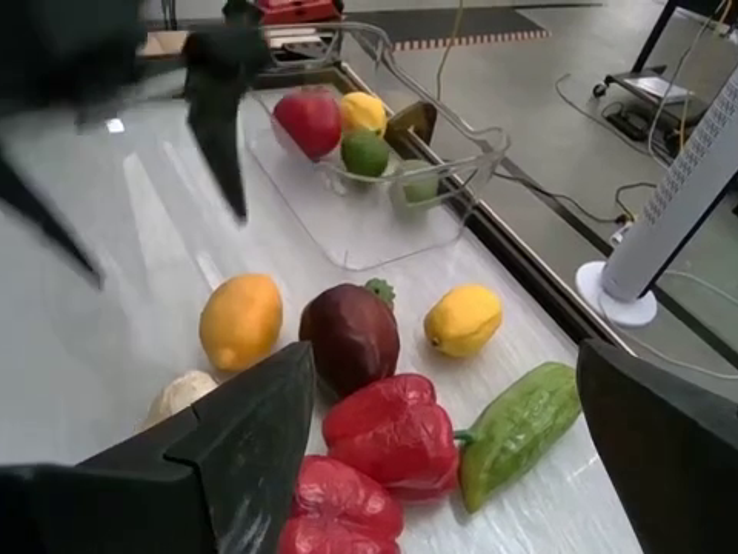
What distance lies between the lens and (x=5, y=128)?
23.9 centimetres

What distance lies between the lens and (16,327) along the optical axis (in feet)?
1.221

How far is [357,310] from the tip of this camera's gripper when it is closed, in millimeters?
229

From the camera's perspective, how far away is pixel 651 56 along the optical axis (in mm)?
3240

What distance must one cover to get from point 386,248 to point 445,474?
240 millimetres

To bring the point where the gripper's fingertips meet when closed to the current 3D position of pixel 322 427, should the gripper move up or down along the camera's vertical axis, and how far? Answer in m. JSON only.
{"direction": "down", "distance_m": 0.074}

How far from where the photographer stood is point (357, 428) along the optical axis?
0.293m

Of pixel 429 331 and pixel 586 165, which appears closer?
pixel 429 331

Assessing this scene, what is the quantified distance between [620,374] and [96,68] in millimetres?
263

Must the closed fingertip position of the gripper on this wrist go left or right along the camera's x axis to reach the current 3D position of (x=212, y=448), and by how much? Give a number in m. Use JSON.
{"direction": "left", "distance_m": 0.037}

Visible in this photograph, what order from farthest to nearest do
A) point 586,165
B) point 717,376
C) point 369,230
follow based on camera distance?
point 586,165
point 717,376
point 369,230

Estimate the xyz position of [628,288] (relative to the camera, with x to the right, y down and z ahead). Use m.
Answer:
(0.915, 0.040, 1.686)

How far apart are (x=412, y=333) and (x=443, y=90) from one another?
279.9 centimetres

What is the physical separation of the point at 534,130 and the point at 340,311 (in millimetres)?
2706

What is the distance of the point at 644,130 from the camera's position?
286.7 cm

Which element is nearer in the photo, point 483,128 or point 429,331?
point 429,331

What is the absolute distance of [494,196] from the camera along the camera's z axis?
2.207 meters

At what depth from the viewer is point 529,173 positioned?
238.3 cm

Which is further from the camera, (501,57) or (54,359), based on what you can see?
(501,57)

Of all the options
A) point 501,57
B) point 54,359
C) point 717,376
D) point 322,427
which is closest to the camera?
point 322,427

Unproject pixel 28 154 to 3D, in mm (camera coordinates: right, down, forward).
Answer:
(-339, -122, 516)

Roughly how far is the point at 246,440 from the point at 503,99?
125.29 inches

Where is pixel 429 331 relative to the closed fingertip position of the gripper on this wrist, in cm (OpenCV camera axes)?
(3.0, 2.3, 27.6)

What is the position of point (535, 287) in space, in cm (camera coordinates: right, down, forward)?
(15.8, 0.9, 45.8)

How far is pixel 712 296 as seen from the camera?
1.861m

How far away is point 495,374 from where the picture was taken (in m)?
0.391

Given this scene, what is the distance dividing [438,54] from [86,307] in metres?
3.328
